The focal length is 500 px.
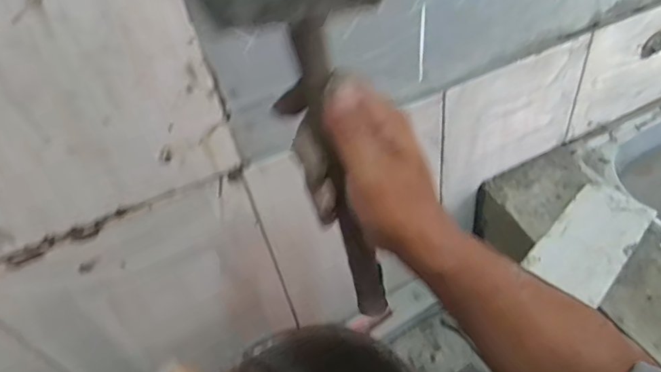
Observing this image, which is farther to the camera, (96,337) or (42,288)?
(96,337)

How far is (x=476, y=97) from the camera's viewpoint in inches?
25.05

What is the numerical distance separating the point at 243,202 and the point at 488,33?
1.147 ft

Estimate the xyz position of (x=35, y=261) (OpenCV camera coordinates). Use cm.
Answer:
(-26.0, 6.7, 51.3)

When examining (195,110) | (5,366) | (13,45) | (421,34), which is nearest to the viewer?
(13,45)

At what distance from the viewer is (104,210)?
0.511 metres

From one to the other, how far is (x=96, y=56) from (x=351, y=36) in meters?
0.222

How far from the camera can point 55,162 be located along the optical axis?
1.510ft

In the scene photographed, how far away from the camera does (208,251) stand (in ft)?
1.948

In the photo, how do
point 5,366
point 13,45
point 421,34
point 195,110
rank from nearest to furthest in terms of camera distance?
point 13,45 → point 195,110 → point 421,34 → point 5,366

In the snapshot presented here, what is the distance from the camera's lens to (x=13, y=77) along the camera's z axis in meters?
0.404

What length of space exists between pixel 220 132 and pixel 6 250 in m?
0.204

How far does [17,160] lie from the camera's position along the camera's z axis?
44.5cm

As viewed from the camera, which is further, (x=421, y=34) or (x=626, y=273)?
(x=626, y=273)

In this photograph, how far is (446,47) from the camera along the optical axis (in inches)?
22.37

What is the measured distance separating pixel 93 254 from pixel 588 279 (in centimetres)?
57.2

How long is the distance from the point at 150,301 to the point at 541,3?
0.584 m

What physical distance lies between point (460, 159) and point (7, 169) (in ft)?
1.634

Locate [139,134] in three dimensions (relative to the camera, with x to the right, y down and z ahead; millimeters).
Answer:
(-161, -46, 472)

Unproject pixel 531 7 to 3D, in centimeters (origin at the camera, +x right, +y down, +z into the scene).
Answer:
(25.4, -22.5, 59.2)

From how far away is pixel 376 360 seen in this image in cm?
59.9

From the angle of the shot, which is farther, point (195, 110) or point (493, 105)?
point (493, 105)

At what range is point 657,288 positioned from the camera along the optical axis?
0.612 m
